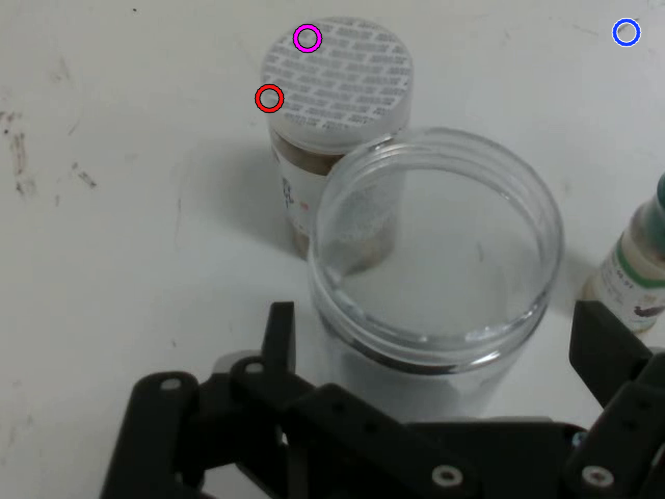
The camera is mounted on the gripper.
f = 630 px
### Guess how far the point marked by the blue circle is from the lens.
16.9 inches

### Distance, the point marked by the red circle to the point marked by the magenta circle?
1.4 inches

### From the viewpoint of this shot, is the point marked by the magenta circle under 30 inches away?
yes

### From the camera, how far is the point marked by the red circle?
10.1 inches

